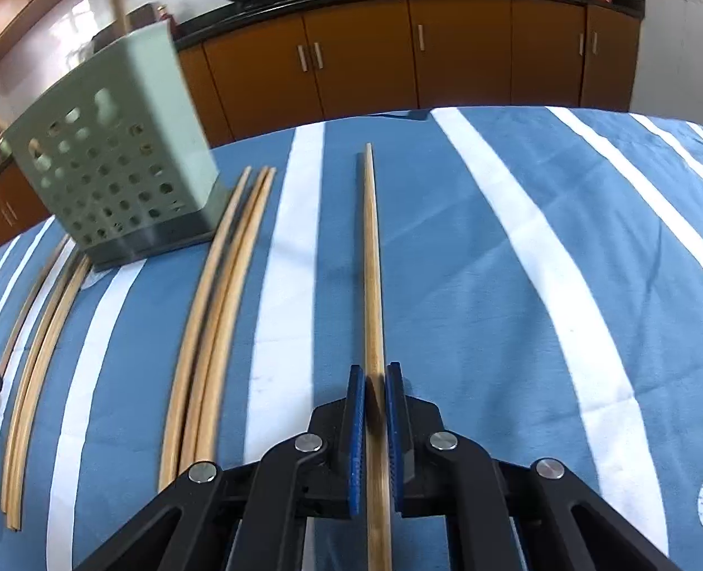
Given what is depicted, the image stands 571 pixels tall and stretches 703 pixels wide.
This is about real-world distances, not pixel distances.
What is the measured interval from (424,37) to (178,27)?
1.266 metres

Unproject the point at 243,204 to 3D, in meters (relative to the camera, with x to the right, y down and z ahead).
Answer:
(-0.078, -0.058, 0.236)

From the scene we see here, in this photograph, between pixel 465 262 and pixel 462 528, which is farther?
pixel 465 262

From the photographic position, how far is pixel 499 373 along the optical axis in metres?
0.123

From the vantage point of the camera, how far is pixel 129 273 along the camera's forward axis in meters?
0.213

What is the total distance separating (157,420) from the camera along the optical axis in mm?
135

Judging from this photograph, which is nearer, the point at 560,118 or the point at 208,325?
the point at 208,325

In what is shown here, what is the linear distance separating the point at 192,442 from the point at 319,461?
0.082 meters

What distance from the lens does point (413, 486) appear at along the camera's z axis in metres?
0.063

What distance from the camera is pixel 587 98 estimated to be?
1174 millimetres

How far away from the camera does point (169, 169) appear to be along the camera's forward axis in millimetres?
177

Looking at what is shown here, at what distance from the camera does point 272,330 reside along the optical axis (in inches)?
6.26

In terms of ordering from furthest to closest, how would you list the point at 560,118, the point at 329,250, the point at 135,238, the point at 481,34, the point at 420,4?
the point at 481,34, the point at 420,4, the point at 560,118, the point at 135,238, the point at 329,250

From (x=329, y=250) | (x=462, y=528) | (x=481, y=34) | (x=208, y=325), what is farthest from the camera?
(x=481, y=34)

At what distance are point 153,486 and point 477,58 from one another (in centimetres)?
150.9

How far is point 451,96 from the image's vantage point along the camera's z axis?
4.004 feet

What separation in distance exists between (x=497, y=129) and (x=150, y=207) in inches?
11.12

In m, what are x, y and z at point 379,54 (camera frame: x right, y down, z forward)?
(0.091, -0.868, 1.083)

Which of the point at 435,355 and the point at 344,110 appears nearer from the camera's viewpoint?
the point at 435,355

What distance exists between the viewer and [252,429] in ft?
0.419

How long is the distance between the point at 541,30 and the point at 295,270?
5.016 ft

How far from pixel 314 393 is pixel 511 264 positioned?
11.2 centimetres

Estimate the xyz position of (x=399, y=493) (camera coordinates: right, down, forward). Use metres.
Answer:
(0.010, 0.045, 0.064)
